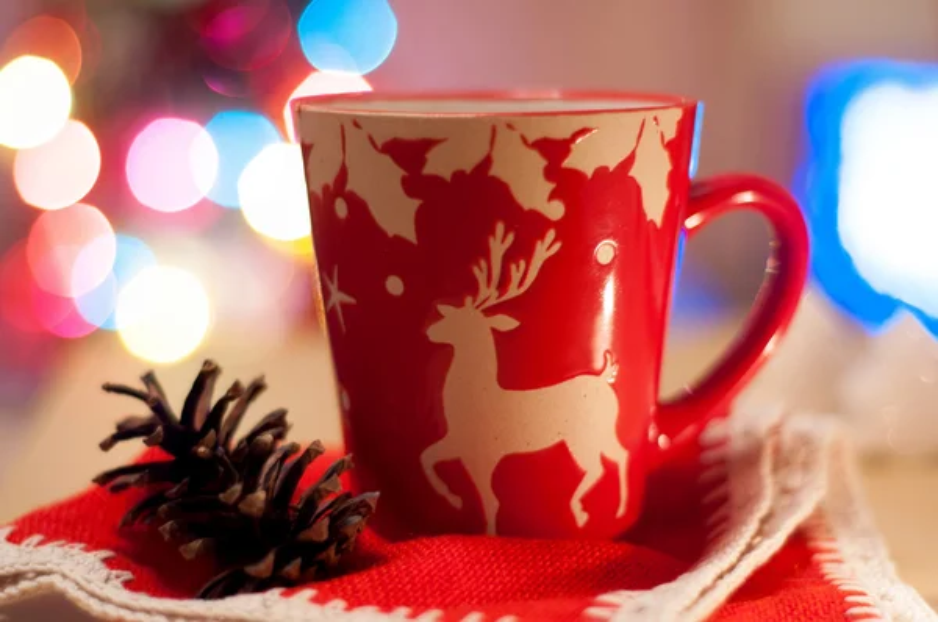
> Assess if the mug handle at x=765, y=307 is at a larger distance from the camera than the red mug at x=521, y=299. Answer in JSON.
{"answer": true}
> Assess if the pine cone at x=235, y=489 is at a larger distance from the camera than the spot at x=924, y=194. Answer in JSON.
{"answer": false}
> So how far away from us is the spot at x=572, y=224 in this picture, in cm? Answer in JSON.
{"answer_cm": 28.0}
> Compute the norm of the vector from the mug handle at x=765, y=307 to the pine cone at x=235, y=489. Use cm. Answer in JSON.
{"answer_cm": 13.6}
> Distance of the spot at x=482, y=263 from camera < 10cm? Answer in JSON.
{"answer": false}
